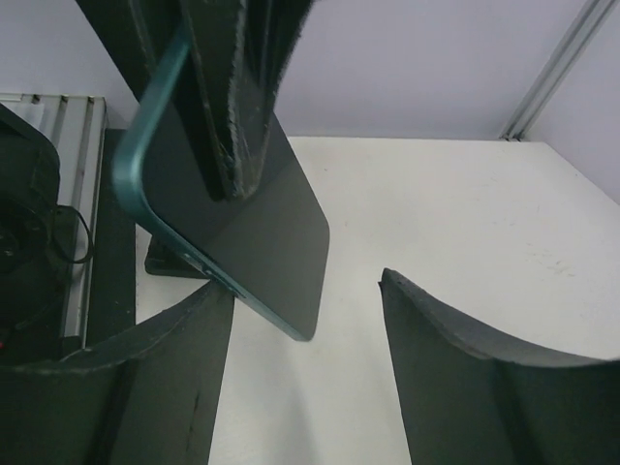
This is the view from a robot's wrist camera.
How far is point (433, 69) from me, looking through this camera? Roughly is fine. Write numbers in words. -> sixty-one centimetres
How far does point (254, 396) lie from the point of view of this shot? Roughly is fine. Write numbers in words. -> twenty-eight centimetres
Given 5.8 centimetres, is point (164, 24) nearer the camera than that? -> no
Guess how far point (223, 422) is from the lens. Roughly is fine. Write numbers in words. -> twenty-six centimetres
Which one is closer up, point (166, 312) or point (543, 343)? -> point (166, 312)
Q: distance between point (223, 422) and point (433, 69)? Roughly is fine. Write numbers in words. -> fifty-nine centimetres
